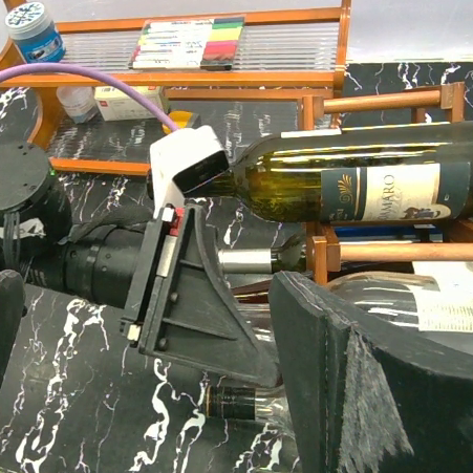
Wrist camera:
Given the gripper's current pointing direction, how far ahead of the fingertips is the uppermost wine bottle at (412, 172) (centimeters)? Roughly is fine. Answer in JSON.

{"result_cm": 15}

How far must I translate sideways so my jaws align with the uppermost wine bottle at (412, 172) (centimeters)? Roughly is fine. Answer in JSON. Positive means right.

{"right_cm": 18}

